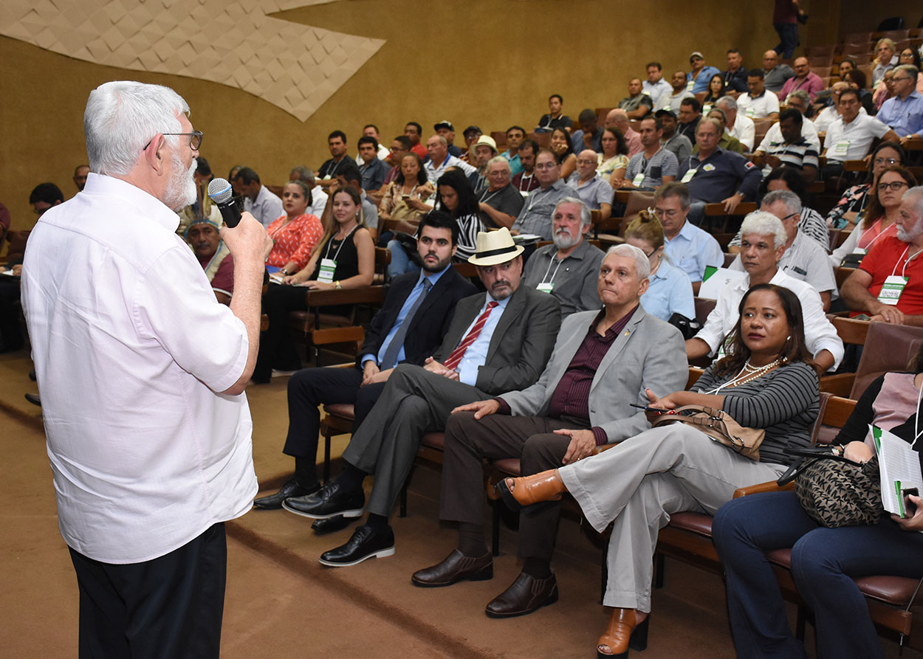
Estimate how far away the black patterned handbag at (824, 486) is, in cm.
187.5
